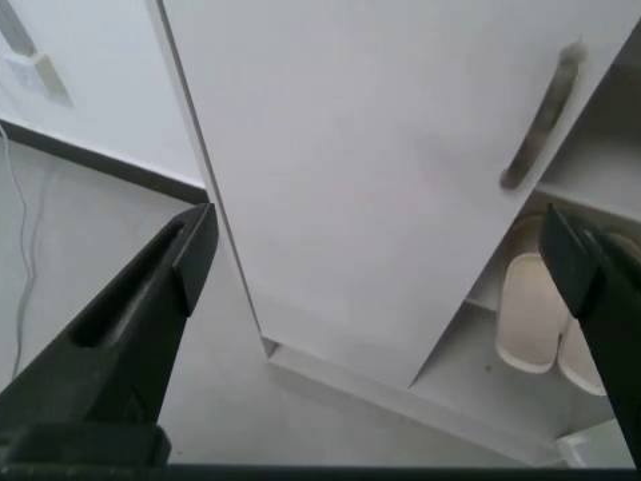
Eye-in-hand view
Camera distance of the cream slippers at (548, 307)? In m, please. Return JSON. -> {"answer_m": 0.527}
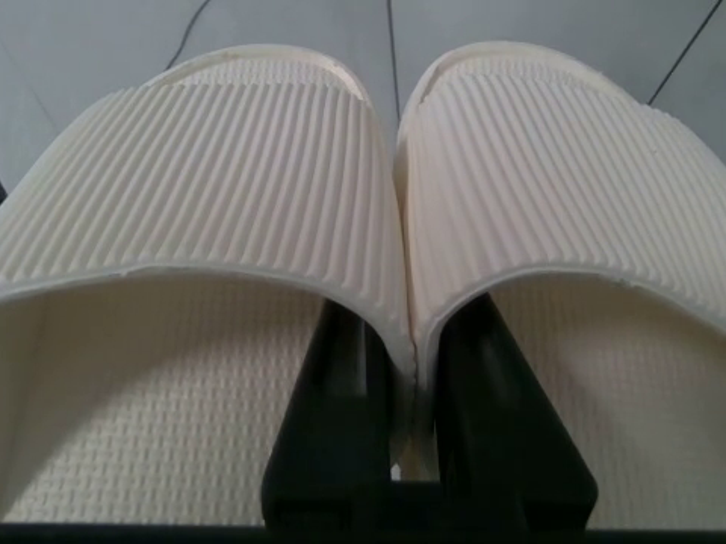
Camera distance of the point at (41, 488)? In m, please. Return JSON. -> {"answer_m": 0.109}
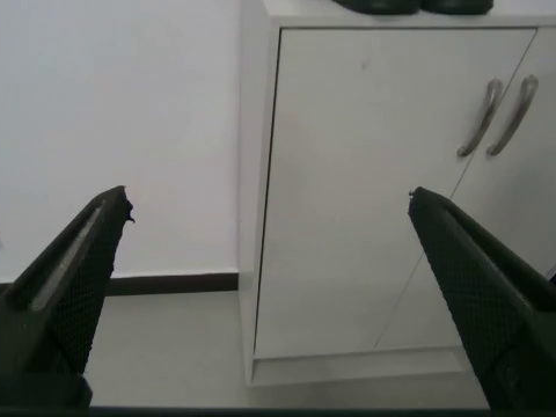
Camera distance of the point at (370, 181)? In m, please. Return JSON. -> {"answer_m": 0.515}
